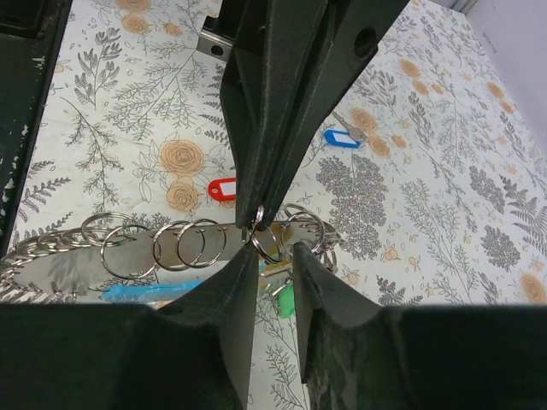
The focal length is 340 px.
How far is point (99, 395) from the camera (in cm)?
2.9
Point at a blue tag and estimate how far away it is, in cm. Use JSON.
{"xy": [338, 138], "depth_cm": 38.1}
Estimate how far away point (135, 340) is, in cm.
3.2
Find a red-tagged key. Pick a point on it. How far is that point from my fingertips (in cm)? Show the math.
Where the fingertips would meet: at (274, 250), depth ≈ 14.9 cm
Red-tagged key: at (220, 190), depth ≈ 29.7 cm
Ahead = object depth − fingertip depth = 29.7 − 14.9 = 14.8 cm
Right of the fingertips ≈ -4.8 cm
Down from the fingertips ≈ -3.5 cm
Distance = √(ahead² + right² + down²) = √(14.8² + (-4.8)² + (-3.5)²) = 15.9 cm
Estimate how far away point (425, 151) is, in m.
0.437
